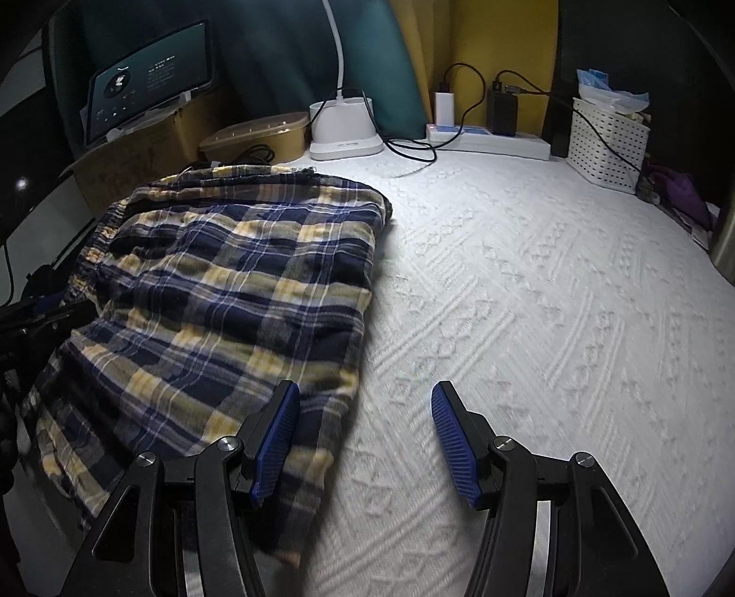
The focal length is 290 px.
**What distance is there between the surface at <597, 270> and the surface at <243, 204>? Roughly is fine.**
28 centimetres

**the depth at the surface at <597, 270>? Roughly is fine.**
17 centimetres

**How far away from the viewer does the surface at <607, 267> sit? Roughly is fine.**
18 centimetres

